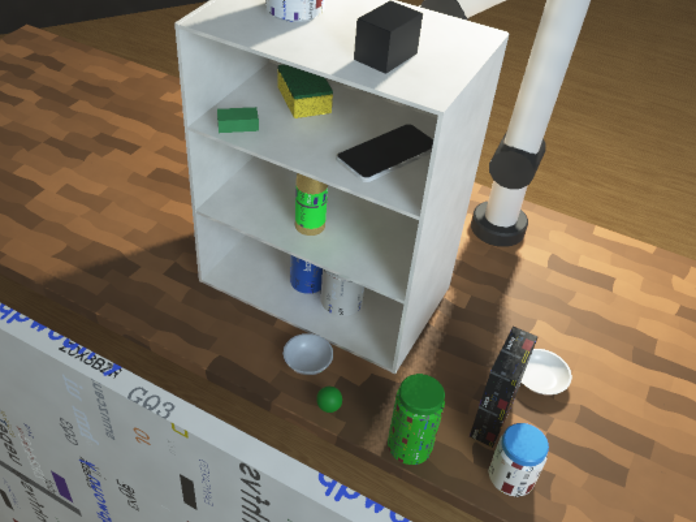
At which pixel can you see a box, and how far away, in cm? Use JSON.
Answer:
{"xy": [388, 35], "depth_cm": 89.8}

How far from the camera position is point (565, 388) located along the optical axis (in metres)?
1.208

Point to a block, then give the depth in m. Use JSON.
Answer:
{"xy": [238, 120], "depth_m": 1.091}

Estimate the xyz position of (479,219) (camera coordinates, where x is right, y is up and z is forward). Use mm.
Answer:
(251, 80, 1464)

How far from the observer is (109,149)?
5.248 feet

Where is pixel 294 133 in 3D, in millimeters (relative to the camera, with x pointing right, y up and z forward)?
(-80, 189, 1112)

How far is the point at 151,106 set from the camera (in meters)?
1.726

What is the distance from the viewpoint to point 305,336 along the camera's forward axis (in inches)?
48.86

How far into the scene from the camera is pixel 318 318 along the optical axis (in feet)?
4.243

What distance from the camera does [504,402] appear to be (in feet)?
3.511

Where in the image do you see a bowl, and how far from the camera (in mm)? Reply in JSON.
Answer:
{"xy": [547, 372], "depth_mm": 1250}

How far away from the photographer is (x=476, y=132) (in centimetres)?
108.2

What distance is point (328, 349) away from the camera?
4.035 ft

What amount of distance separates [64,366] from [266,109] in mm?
662

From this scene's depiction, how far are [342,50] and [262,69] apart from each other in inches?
11.87

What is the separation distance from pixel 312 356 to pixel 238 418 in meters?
0.738

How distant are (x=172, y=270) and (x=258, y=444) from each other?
867mm

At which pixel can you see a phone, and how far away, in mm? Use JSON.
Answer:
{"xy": [385, 152], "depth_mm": 1079}
